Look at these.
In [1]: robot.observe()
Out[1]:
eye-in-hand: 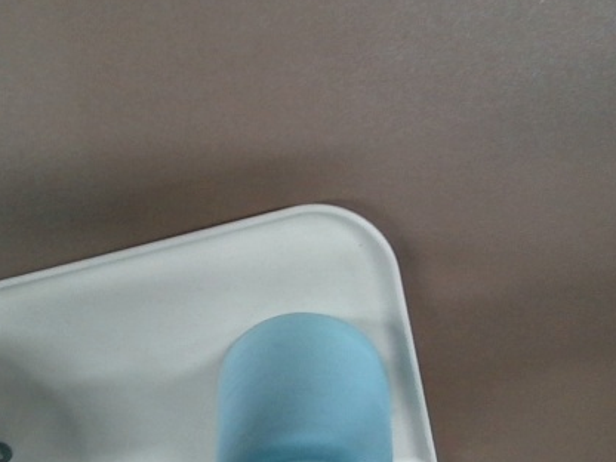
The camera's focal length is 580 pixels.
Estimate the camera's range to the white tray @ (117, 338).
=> ~24.3 cm.
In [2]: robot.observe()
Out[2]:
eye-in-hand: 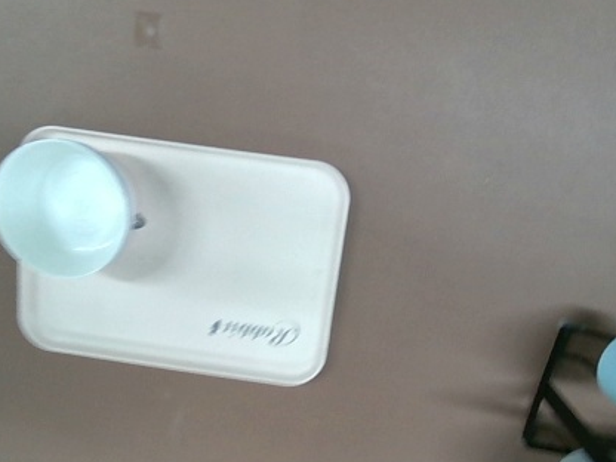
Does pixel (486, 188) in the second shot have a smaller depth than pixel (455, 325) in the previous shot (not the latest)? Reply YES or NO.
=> NO.
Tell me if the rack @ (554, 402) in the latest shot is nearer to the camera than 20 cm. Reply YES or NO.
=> NO.
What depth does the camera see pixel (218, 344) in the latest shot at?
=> ~56.7 cm.
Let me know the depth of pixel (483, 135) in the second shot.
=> ~52.2 cm.
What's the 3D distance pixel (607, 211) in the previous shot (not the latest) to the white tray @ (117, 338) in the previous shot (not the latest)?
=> ~21.4 cm.
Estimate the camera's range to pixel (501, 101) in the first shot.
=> ~23.1 cm.
